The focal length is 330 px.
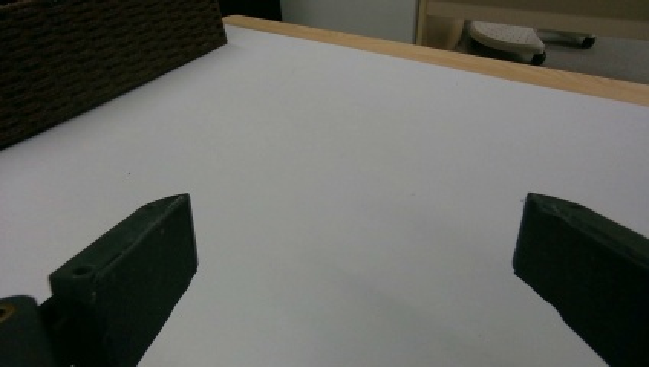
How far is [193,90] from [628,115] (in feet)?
1.553

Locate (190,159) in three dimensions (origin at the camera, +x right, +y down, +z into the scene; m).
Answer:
(-0.129, -0.023, 0.322)

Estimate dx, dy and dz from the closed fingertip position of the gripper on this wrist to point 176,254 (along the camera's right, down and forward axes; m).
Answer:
(-0.046, 0.011, -0.029)

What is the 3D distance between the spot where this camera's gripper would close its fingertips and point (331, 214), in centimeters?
14.3

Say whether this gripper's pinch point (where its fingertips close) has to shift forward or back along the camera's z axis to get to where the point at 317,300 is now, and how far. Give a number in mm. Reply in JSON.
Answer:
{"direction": "forward", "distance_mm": 91}

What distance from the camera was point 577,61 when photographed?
59.50 inches

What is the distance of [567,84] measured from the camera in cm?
38.2

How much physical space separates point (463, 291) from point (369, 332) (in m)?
0.062

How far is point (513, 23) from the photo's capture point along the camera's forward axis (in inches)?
45.82

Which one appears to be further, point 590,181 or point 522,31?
point 522,31

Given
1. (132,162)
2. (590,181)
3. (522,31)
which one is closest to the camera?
(590,181)

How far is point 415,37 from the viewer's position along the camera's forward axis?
1.405m

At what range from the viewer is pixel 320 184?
28.0cm

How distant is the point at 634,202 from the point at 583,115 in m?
0.115

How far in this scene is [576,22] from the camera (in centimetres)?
107.1

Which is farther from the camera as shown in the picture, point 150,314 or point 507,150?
point 507,150

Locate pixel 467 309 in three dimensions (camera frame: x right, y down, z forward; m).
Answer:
(0.083, 0.073, 0.191)

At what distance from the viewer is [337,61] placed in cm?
45.4

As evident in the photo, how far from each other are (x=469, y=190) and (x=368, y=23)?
4.588 ft

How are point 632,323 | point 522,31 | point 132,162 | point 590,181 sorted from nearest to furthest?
point 632,323 < point 590,181 < point 132,162 < point 522,31

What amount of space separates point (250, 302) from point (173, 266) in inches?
5.39

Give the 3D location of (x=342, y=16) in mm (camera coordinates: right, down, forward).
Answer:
(82, -756, 1499)

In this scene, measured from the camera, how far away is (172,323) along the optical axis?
20.1cm

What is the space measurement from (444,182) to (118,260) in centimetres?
24.6

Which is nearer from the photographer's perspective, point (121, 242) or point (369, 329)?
point (121, 242)

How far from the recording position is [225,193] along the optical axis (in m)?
0.283

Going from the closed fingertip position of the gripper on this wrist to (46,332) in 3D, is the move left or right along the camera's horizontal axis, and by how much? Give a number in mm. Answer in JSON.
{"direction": "left", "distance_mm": 55}
